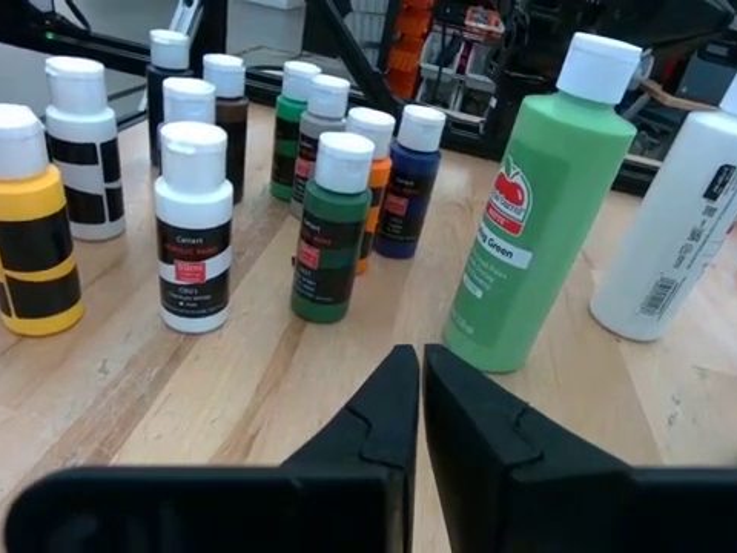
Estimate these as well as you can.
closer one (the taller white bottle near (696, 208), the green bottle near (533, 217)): green bottle
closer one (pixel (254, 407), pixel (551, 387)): pixel (254, 407)
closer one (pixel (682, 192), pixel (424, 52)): pixel (682, 192)
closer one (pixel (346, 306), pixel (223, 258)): pixel (223, 258)
